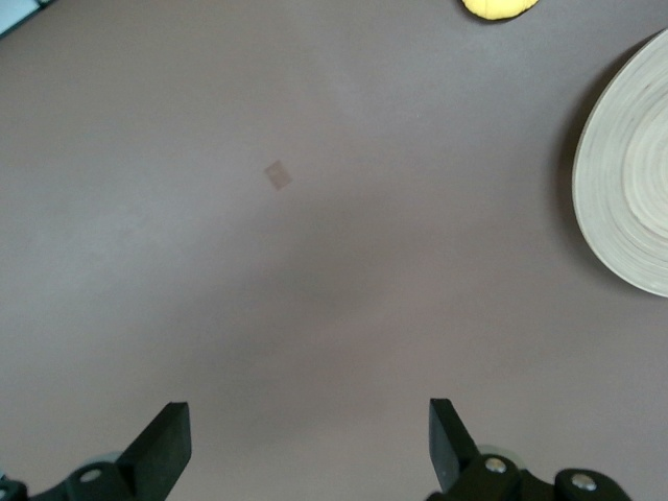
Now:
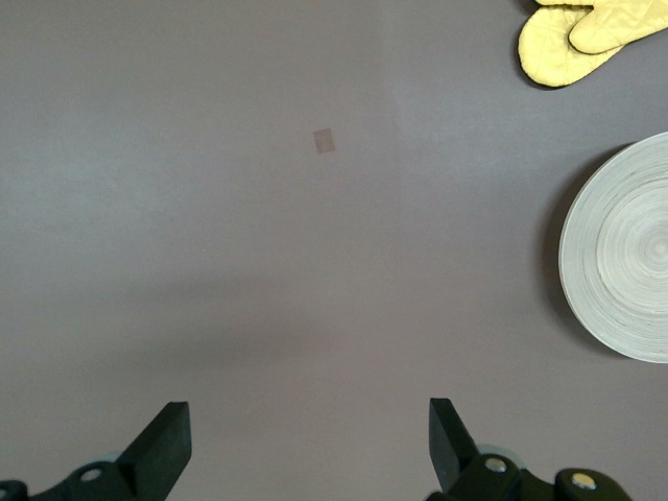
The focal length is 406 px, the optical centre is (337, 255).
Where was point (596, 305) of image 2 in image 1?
[639, 252]
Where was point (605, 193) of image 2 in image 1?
[616, 123]
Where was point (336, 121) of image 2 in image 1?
[282, 150]
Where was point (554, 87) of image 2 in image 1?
[514, 15]
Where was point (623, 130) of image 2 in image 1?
[624, 31]
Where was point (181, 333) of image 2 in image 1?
[221, 394]
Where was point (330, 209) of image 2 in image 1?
[311, 241]
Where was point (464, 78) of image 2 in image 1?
[404, 47]
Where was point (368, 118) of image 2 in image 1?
[314, 134]
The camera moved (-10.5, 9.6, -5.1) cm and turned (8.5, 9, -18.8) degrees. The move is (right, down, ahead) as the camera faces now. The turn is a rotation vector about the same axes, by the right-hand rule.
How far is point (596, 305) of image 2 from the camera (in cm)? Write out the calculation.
Same point in image 1: (639, 252)
Lens distortion: small
Corrected for the turn = (639, 252) rotated by (-8.5, -9, 18.8) degrees = (534, 391)
Parallax in y = 391 - 305 = 86 px
Pixels from centre = 391 - 255 = 136 px
Depth = (focal length × move down - pixels from centre × move ahead) / parallax = (406 × 9.6 - 136 × (-5.1)) / 86 = (3897.6 - (-693.6)) / 86 = 4591.2 / 86 = 53.4 cm
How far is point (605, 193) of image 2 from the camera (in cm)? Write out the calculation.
Same point in image 1: (616, 123)
Lens distortion: small
Corrected for the turn = (616, 123) rotated by (-8.5, -9, 18.8) degrees = (542, 270)
Parallax in y = 270 - 193 = 77 px
Pixels from centre = 270 - 255 = 15 px
Depth = (focal length × move down - pixels from centre × move ahead) / parallax = (406 × 9.6 - 15 × (-5.1)) / 77 = (3897.6 - (-76.5)) / 77 = 3974.1 / 77 = 51.6 cm
